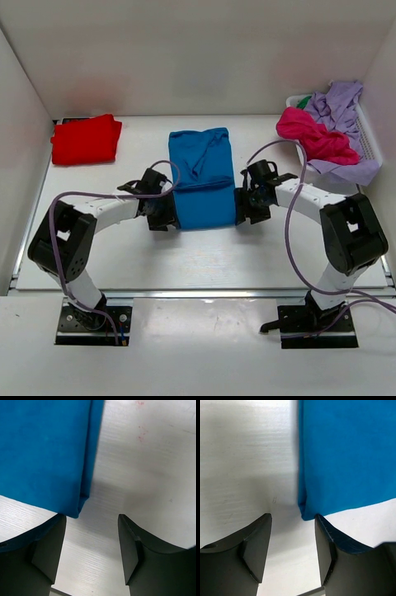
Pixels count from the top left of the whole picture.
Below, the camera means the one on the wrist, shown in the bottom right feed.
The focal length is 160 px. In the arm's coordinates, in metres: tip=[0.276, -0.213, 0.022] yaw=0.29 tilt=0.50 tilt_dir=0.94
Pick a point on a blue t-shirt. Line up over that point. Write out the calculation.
Blue t-shirt: at (362, 453)
Spot straight below the gripper: (288, 510)
Error right in the image ≈ 0.073 m
Error up in the image ≈ 0.049 m
Image right, in the arm's axes = (cos(yaw), sin(yaw)) = (cos(0.29), sin(0.29)) = (0.958, 0.286)
Image up, in the arm's axes = (-sin(yaw), cos(yaw)) = (-0.286, 0.958)
Move = error right × image right + error up × image up = 0.073 × (0.958, 0.286) + 0.049 × (-0.286, 0.958) = (0.056, 0.068) m
Goal = tip + move = (0.276, -0.213) + (0.056, 0.068) = (0.332, -0.145) m
Length of the move = √(0.056² + 0.068²) = 0.088 m
Lined up before moving (within 0.02 m)? 0.088 ≥ 0.02, so no
